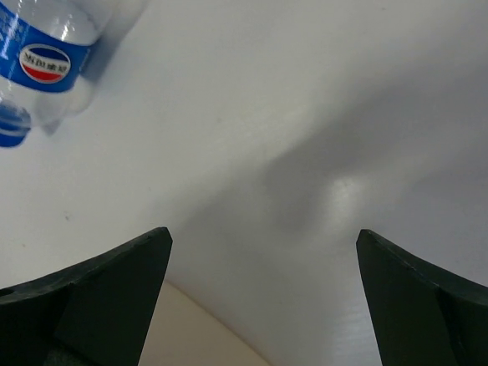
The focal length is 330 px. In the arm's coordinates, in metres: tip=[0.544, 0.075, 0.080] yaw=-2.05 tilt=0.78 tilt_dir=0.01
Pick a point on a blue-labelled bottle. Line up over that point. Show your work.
Blue-labelled bottle: pixel (48, 33)
Going straight down, the gripper lands at: (303, 210)
Gap right in the picture ≈ -0.141 m
Gap up in the picture ≈ 0.102 m
Picture right, in the arm's axes = (cos(yaw), sin(yaw)) = (cos(-2.05), sin(-2.05)) = (-0.461, -0.887)
Picture up, in the arm's axes = (-sin(yaw), cos(yaw)) = (0.887, -0.461)
Move = gap right * picture right + gap up * picture up = -0.141 * (-0.461, -0.887) + 0.102 * (0.887, -0.461) = (0.155, 0.078) m
Target = tip + move = (0.544, 0.075) + (0.155, 0.078) = (0.699, 0.153) m
Length of the move = sqrt(0.155^2 + 0.078^2) = 0.174 m
Lined up before moving (within 0.02 m)? 0.174 >= 0.02, so no
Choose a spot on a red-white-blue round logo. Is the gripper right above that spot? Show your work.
Red-white-blue round logo: pixel (47, 65)
Going straight down, the gripper lands at: (303, 210)
Gap right in the picture ≈ -0.153 m
Gap up in the picture ≈ 0.086 m
Picture right, in the arm's axes = (cos(yaw), sin(yaw)) = (cos(-2.05), sin(-2.05)) = (-0.461, -0.887)
Picture up, in the arm's axes = (-sin(yaw), cos(yaw)) = (0.887, -0.461)
Move = gap right * picture right + gap up * picture up = -0.153 * (-0.461, -0.887) + 0.086 * (0.887, -0.461) = (0.147, 0.096) m
Target = tip + move = (0.544, 0.075) + (0.147, 0.096) = (0.691, 0.171) m
Length of the move = sqrt(0.147^2 + 0.096^2) = 0.176 m
Lined up (within 0.02 m)? 0.176 >= 0.02, so no
